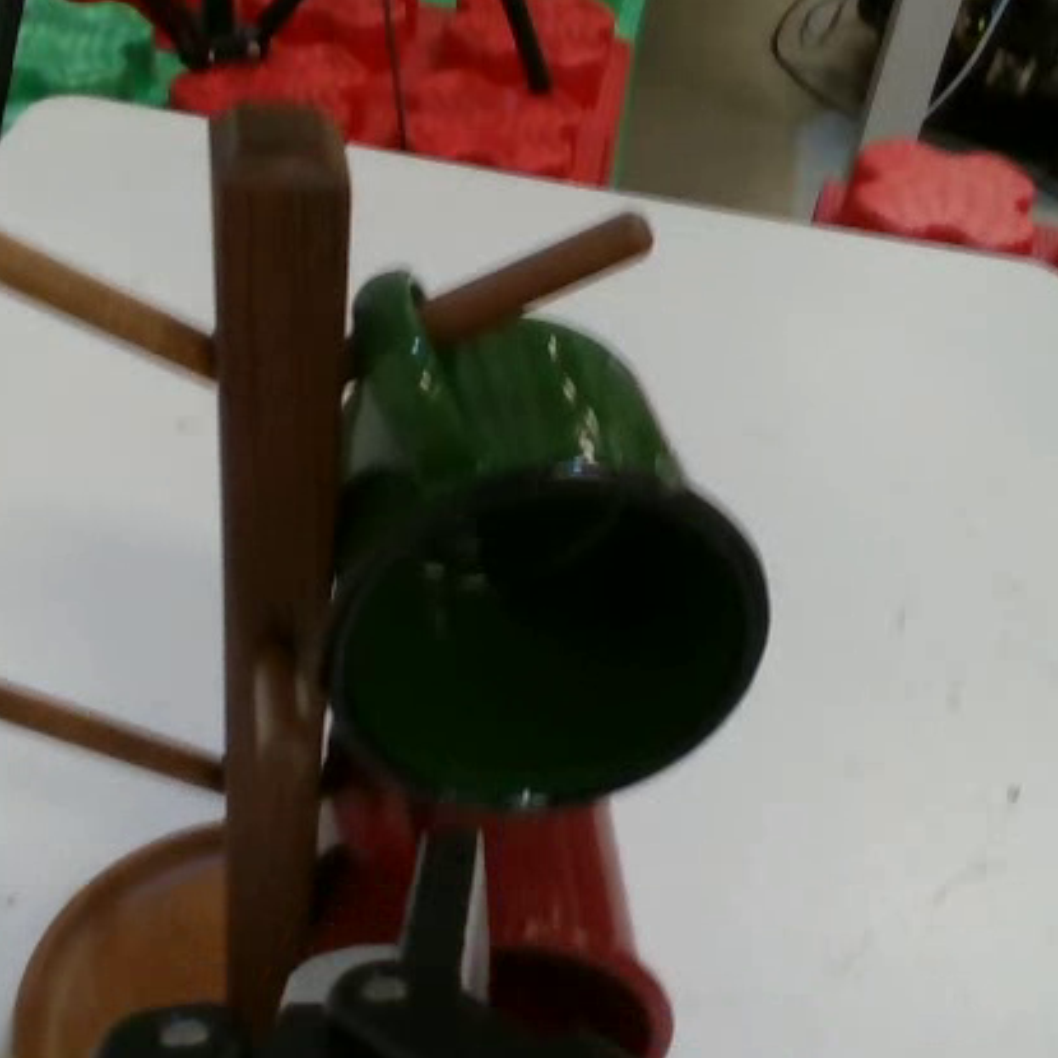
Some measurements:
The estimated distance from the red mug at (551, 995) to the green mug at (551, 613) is 146 millimetres.
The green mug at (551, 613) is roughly 81 millimetres across.
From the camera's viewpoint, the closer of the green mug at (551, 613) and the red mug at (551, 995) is the green mug.
